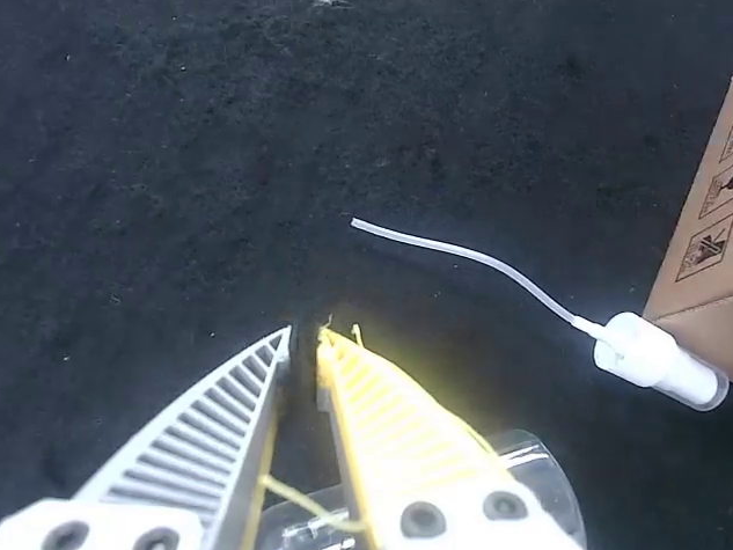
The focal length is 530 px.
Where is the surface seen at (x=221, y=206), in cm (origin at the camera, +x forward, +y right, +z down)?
(22.2, -6.1, -2.9)

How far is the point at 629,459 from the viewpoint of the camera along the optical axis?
0.639ft

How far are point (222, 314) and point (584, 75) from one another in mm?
209

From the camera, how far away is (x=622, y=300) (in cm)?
22.4

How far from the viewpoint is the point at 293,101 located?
0.791 feet

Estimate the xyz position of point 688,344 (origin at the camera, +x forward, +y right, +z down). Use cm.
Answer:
(20.5, 12.2, 2.6)

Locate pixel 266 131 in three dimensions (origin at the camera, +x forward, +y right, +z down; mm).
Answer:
(235, -45, -64)

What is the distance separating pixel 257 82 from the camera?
24.3 cm

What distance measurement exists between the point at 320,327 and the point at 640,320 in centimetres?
12.3

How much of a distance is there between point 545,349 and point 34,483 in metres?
0.191

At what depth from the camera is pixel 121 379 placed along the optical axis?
19.5 cm

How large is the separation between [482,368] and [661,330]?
71 millimetres

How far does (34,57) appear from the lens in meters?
0.235

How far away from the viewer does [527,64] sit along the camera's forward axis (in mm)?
265

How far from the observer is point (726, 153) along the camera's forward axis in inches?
9.26

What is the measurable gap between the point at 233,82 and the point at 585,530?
0.232 m

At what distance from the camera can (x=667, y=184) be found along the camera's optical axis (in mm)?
250

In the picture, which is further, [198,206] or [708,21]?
[708,21]

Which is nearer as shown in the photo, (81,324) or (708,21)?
(81,324)

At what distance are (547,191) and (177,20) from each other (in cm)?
19.2
